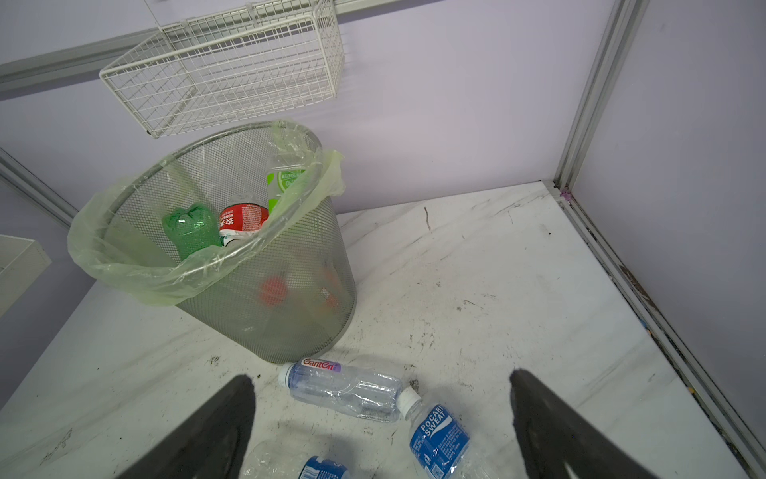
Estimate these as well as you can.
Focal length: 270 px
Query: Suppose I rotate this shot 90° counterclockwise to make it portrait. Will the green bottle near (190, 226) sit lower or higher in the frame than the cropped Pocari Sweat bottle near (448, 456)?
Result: lower
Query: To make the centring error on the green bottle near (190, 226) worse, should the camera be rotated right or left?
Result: right
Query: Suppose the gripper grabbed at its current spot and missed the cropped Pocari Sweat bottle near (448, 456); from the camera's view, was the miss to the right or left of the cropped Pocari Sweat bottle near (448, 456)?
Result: left
